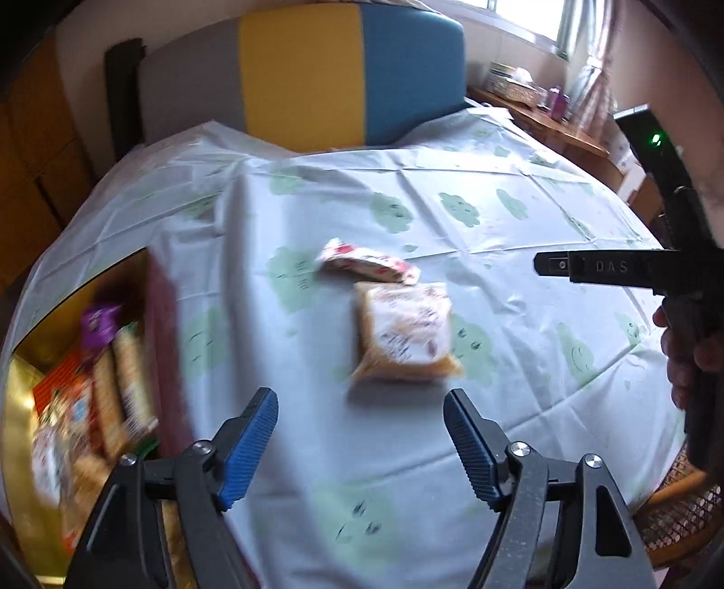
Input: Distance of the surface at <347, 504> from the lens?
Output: Looks like 137 mm.
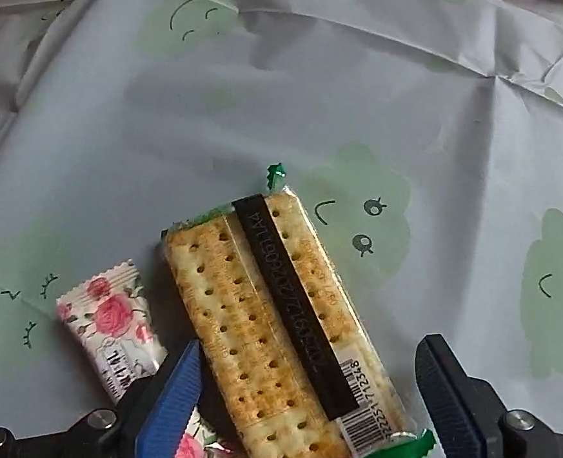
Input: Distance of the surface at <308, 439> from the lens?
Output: Looks like 104 mm.
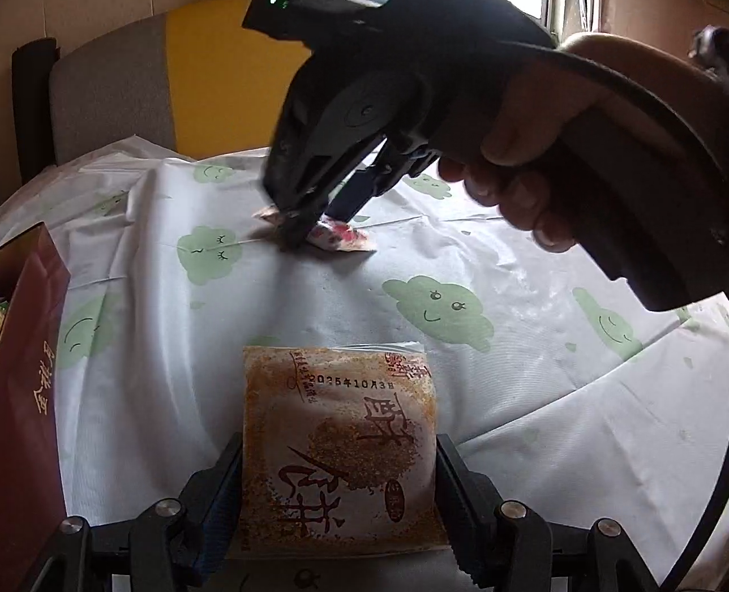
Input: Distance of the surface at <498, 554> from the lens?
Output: Looks like 56 mm.
